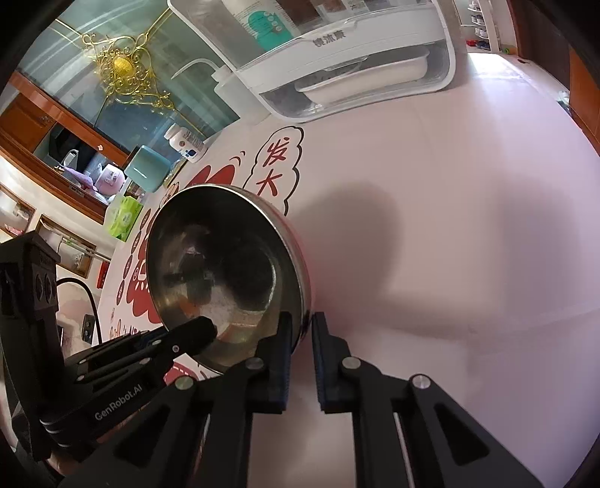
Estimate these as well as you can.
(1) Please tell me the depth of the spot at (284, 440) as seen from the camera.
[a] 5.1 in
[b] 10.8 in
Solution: [a] 5.1 in
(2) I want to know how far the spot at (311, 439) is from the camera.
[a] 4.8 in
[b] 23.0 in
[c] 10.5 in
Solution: [a] 4.8 in
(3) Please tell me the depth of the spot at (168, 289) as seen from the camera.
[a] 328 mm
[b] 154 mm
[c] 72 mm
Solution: [b] 154 mm
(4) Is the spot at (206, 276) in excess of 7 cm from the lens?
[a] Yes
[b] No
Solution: [a] Yes
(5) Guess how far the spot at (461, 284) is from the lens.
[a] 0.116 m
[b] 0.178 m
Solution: [a] 0.116 m
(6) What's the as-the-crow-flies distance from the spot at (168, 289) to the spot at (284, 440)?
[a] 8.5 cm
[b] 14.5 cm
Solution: [b] 14.5 cm
